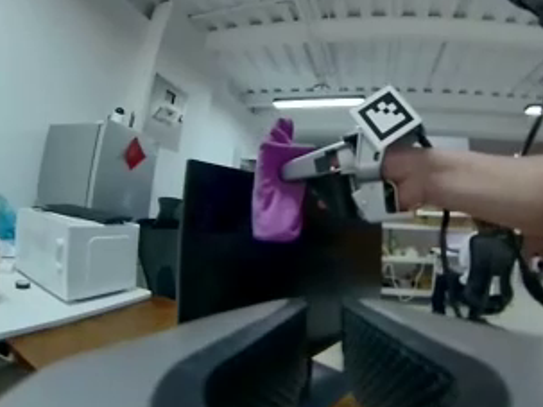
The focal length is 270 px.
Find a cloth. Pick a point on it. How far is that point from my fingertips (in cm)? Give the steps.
Where the fingertips would meet: at (327, 296), depth ≈ 11.0 cm
Cloth: at (276, 201), depth ≈ 34.9 cm
Forward = object depth - fingertip depth = 34.9 - 11.0 = 23.9 cm
Right of the fingertips ≈ -4.9 cm
Down from the fingertips ≈ -1.4 cm
Total distance = √(forward² + right² + down²) = √(23.9² + (-4.9)² + (-1.4)²) = 24.4 cm
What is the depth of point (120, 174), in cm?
130.9
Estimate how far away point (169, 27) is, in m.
2.000
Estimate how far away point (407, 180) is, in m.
0.326
